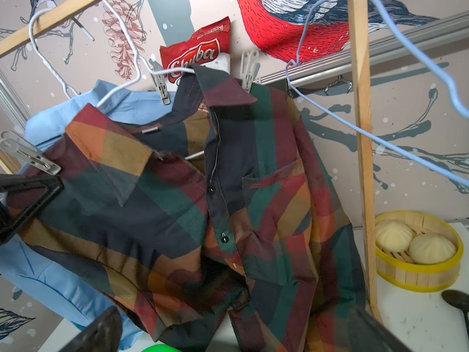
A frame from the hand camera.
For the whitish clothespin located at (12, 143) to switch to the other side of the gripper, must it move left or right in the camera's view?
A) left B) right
B)
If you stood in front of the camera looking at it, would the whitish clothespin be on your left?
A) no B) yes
A)
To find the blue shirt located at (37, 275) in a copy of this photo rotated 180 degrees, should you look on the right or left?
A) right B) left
A)
